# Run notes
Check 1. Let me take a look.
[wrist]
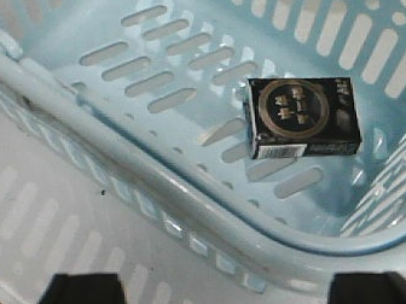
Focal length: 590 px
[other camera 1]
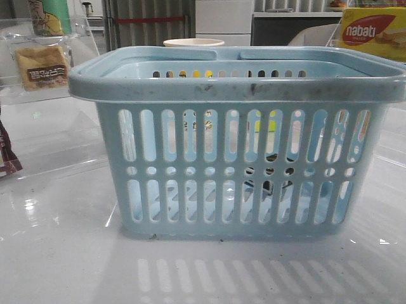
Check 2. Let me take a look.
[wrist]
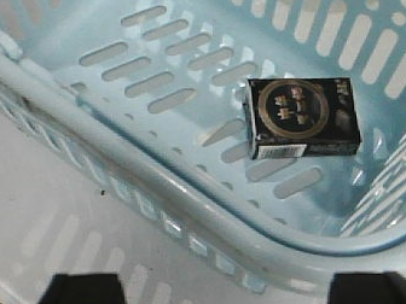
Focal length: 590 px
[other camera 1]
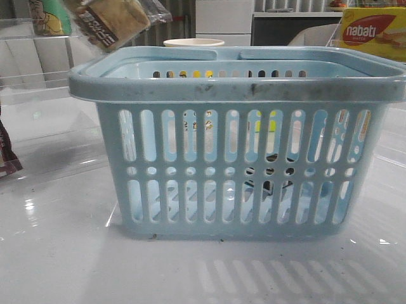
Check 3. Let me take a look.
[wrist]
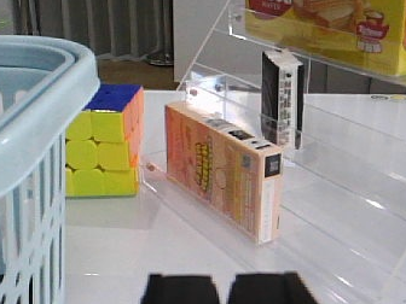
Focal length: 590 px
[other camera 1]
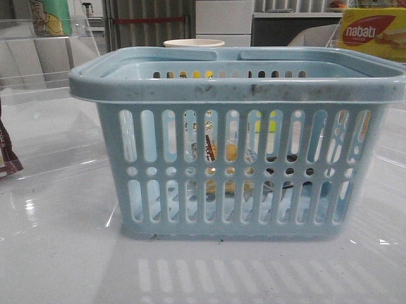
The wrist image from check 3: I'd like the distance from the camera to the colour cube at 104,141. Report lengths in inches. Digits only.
22.0

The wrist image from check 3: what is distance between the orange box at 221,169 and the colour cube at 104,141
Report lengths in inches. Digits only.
4.7

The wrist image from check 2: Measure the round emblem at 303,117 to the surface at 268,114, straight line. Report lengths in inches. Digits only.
0.9

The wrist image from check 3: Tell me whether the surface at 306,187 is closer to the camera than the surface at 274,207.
no

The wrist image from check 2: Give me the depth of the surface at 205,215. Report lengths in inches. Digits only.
8.2

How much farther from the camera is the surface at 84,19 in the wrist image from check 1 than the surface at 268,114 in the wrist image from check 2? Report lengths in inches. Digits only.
2.5

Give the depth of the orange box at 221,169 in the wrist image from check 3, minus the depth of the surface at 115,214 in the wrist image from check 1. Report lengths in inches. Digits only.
4.7

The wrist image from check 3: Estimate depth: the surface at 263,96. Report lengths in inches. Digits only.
20.7

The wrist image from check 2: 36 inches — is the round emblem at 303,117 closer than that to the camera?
yes

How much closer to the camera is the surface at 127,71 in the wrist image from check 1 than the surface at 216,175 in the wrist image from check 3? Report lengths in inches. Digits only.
3.4

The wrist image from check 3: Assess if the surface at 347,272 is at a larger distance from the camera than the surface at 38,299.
yes

